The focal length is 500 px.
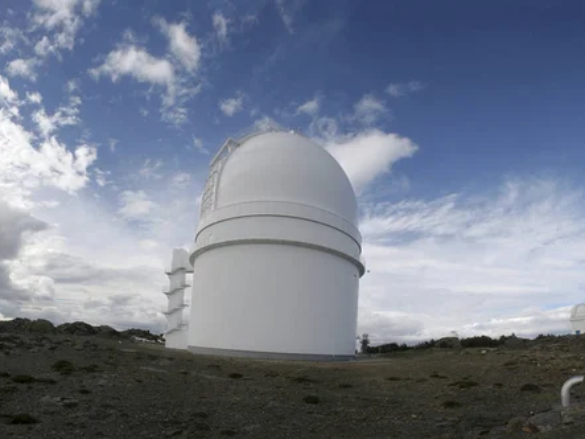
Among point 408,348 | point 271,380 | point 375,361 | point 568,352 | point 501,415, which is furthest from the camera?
point 408,348

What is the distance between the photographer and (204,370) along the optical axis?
21344mm

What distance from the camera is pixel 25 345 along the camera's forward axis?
25.6m

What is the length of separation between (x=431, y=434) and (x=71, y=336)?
115 feet

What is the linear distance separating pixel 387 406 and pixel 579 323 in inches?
1777

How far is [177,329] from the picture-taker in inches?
1621

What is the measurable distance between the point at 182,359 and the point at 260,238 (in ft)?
25.8

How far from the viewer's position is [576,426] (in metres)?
10.4

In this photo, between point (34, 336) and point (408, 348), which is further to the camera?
point (408, 348)

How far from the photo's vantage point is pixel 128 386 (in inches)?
670

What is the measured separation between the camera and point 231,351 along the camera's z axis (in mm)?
28386

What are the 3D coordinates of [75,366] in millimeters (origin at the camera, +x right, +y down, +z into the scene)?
(-8527, 5805, 19908)

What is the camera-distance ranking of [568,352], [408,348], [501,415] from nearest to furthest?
[501,415] < [568,352] < [408,348]

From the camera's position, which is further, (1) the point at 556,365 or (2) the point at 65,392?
(1) the point at 556,365

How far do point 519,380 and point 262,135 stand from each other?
23614 millimetres

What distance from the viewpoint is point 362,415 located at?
560 inches

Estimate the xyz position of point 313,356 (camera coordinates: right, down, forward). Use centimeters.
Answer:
(122, 783, 2865)

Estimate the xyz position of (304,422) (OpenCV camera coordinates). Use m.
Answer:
(0.33, 5.51, 13.60)

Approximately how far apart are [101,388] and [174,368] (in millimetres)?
5109

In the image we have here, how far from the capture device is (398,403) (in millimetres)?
15756

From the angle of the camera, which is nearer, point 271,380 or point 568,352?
point 271,380

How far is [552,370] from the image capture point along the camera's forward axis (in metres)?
19.0

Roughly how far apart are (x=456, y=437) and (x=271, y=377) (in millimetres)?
10290
